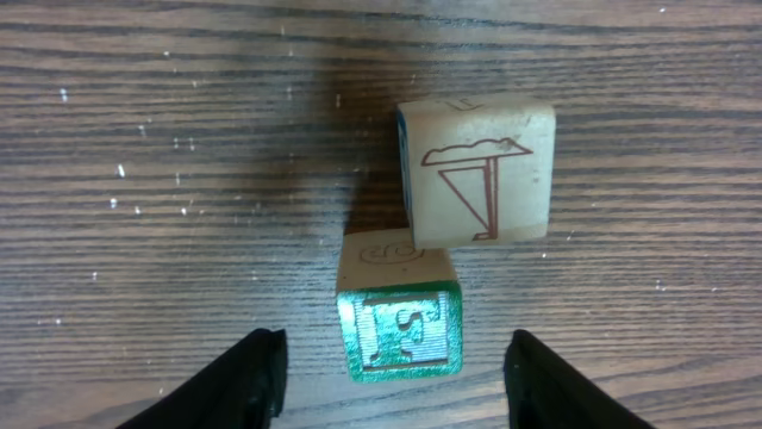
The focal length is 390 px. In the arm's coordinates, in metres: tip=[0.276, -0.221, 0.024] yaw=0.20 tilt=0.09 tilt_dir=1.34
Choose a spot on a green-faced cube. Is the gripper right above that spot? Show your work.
Green-faced cube: pixel (398, 290)
Going straight down, the gripper lands at: (378, 352)
Error right in the picture ≈ 0.004 m
Error up in the picture ≈ 0.022 m
Picture right, in the arm's axes = (cos(yaw), sin(yaw)) = (cos(0.20), sin(0.20)) = (0.980, 0.199)
Picture up, in the arm's axes = (-sin(yaw), cos(yaw)) = (-0.199, 0.980)
Move = error right * picture right + error up * picture up = 0.004 * (0.980, 0.199) + 0.022 * (-0.199, 0.980) = (0.000, 0.022) m
Target = tip + move = (0.276, -0.221) + (0.000, 0.022) = (0.276, -0.199) m
Length of the move = sqrt(0.000^2 + 0.022^2) = 0.022 m
Lined up (within 0.02 m)? 0.022 >= 0.02, so no
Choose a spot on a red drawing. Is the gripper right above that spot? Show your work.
Red drawing: pixel (485, 153)
Going straight down, the gripper lands at: (378, 352)
Error right in the picture ≈ 0.022 m
Error up in the picture ≈ 0.050 m
Picture right, in the arm's axes = (cos(yaw), sin(yaw)) = (cos(0.20), sin(0.20)) = (0.980, 0.199)
Picture up, in the arm's axes = (-sin(yaw), cos(yaw)) = (-0.199, 0.980)
Move = error right * picture right + error up * picture up = 0.022 * (0.980, 0.199) + 0.050 * (-0.199, 0.980) = (0.012, 0.053) m
Target = tip + move = (0.276, -0.221) + (0.012, 0.053) = (0.288, -0.168) m
Length of the move = sqrt(0.012^2 + 0.053^2) = 0.054 m
Lined up (within 0.02 m)? 0.054 >= 0.02, so no
